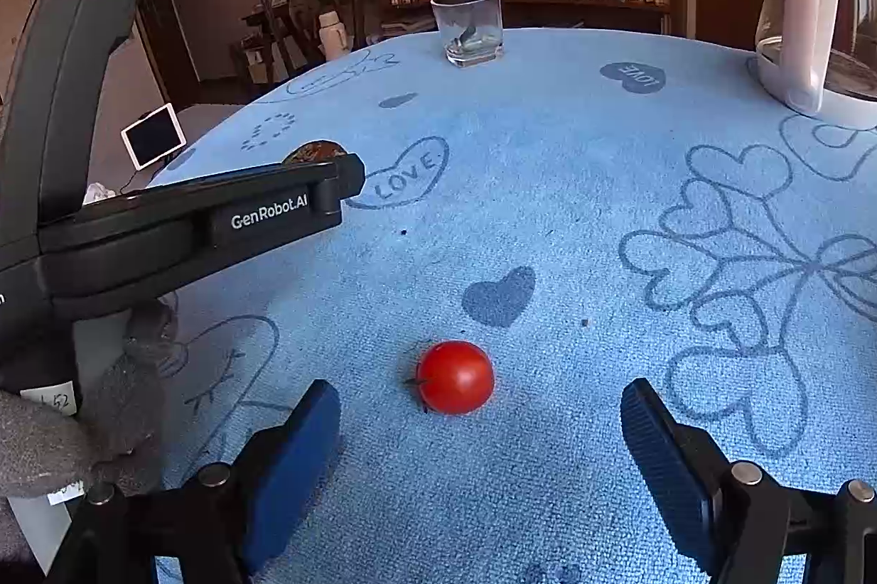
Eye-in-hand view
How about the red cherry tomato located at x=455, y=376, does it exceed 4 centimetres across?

no

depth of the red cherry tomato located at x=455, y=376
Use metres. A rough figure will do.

0.15

